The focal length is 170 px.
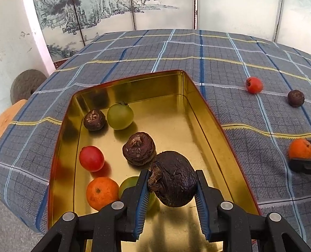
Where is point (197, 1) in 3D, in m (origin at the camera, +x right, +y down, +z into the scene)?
(0.212, -0.686, 0.696)

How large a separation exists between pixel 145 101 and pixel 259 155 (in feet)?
0.626

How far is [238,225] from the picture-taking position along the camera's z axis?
0.055 metres

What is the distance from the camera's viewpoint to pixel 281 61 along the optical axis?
1.162 ft

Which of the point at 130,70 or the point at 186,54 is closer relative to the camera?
the point at 130,70

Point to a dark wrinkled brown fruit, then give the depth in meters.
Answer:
(173, 182), 0.095 meters

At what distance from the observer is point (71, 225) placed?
59 millimetres

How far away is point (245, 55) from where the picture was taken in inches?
14.79

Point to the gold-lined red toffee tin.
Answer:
[226, 137]

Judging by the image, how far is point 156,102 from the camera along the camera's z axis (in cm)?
26.5

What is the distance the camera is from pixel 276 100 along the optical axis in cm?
24.3

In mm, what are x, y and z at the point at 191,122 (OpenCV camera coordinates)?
(51, -5, 230)

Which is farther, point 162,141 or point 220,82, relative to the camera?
point 220,82

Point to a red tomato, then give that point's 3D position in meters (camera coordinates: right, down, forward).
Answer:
[91,158], at (-0.073, 0.036, 0.175)

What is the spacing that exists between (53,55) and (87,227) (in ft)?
5.994

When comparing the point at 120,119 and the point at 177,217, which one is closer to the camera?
the point at 177,217

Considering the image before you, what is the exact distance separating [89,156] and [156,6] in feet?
3.443

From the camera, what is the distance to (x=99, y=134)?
236mm

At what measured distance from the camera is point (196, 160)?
0.620ft

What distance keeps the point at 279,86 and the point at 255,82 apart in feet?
0.299
